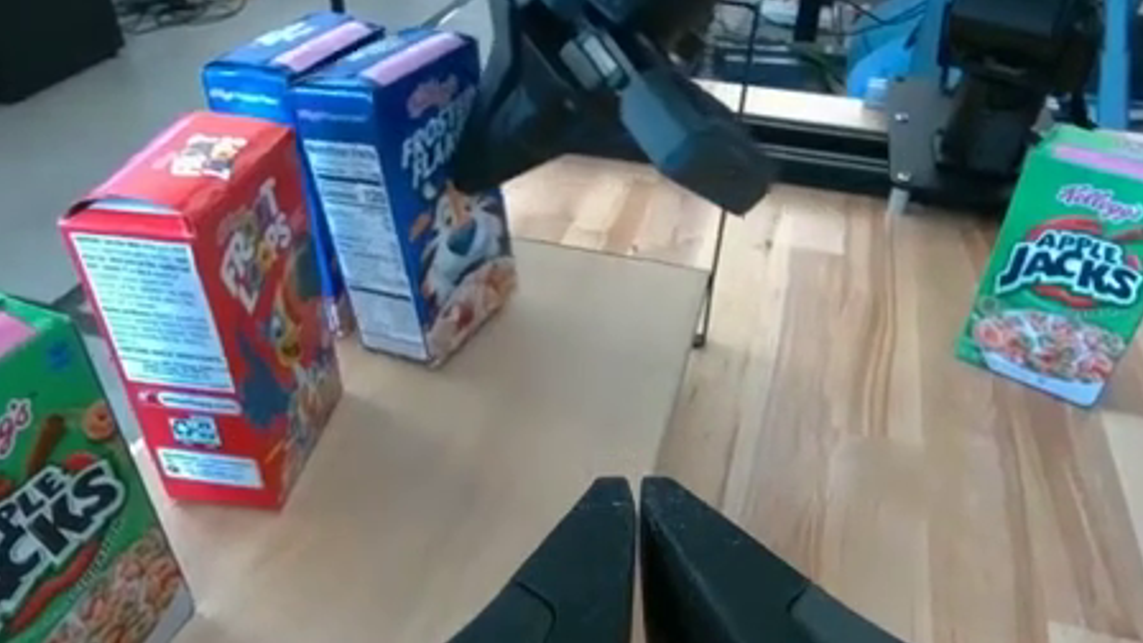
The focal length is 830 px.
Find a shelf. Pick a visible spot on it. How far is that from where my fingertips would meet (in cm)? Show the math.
Where the fingertips would meet: pixel (644, 520), depth ~ 11.0 cm
Shelf: pixel (514, 455), depth ~ 33.0 cm
Forward = object depth - fingertip depth = 33.0 - 11.0 = 22.0 cm
Right of the fingertips ~ -3.1 cm
Down from the fingertips ~ 1.3 cm
Straight-line distance = sqrt(forward**2 + right**2 + down**2) = sqrt(22.0**2 + (-3.1)**2 + 1.3**2) = 22.3 cm
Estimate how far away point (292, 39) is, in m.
0.34
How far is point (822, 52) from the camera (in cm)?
250.6
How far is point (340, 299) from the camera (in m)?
0.37
